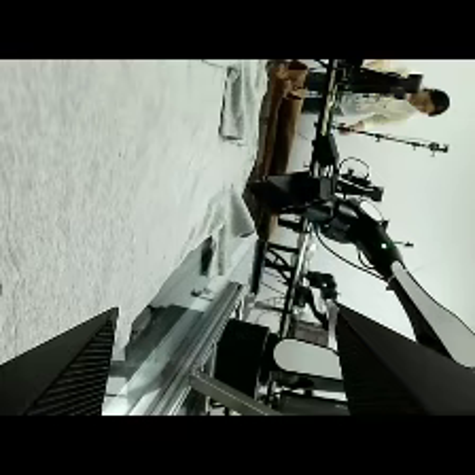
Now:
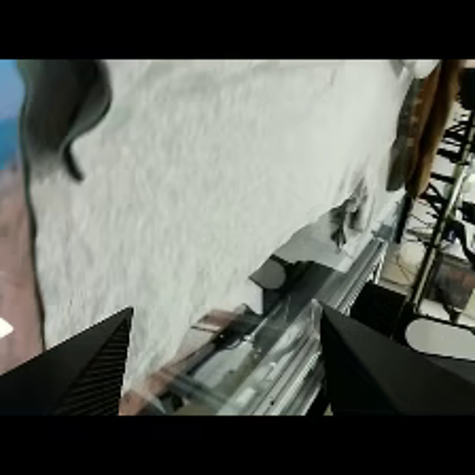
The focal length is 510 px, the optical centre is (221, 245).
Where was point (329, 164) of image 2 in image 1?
[184, 165]
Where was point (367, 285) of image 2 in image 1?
[231, 321]
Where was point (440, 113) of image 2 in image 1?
[279, 159]
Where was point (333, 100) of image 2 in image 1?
[183, 95]
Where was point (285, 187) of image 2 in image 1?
[141, 168]
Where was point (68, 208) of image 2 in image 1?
out of view
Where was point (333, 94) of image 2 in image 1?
[183, 88]
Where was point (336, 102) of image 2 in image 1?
[185, 99]
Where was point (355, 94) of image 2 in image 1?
[203, 100]
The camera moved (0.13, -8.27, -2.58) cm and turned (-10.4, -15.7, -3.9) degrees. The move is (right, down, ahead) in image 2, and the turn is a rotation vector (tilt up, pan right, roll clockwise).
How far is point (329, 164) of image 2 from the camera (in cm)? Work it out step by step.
In image 1: (184, 165)
Lens distortion: small
Without the rotation = (184, 165) rotated by (10.4, 15.7, 3.9) degrees = (336, 66)
Parallax in y = 66 - 164 = -98 px
Pixels from centre = 66 - 245 = -179 px
Depth = (focal length * move down - pixels from centre * move ahead) / parallax = (510 * (-8.27) - (-179) * (-2.58)) / (-98) = (-4217.7 - 461.82) / (-98) = -4679.52 / (-98) = 47.8 cm
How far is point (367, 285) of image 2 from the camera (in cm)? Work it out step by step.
In image 1: (231, 321)
Lens distortion: small
Without the rotation = (231, 321) rotated by (10.4, 15.7, 3.9) degrees = (372, 234)
Parallax in y = 234 - 285 = -51 px
Pixels from centre = 234 - 245 = -11 px
Depth = (focal length * move down - pixels from centre * move ahead) / parallax = (510 * (-8.27) - (-11) * (-2.58)) / (-51) = (-4217.7 - 28.38) / (-51) = -4246.08 / (-51) = 83.3 cm
